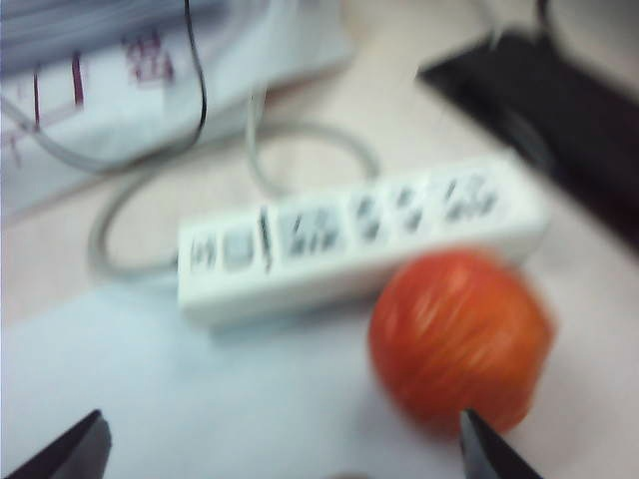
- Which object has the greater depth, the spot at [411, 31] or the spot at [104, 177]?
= spot at [411, 31]
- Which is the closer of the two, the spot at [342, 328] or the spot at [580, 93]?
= spot at [342, 328]
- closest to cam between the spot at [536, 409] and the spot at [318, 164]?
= spot at [536, 409]
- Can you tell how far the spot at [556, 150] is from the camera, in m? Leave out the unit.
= 0.301
